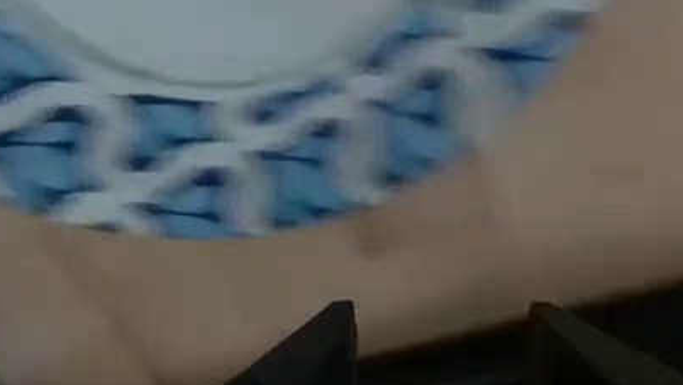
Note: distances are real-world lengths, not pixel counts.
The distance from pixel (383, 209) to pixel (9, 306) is 13.7 centimeters.
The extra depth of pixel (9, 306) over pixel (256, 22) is 5.2 centimeters.
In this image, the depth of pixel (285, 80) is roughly 15.2 centimeters.
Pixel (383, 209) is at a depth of 16.6 centimeters.
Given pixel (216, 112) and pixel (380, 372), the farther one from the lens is pixel (380, 372).
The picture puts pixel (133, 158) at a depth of 16.5 centimeters.
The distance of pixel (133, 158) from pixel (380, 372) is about 10.8 centimeters.
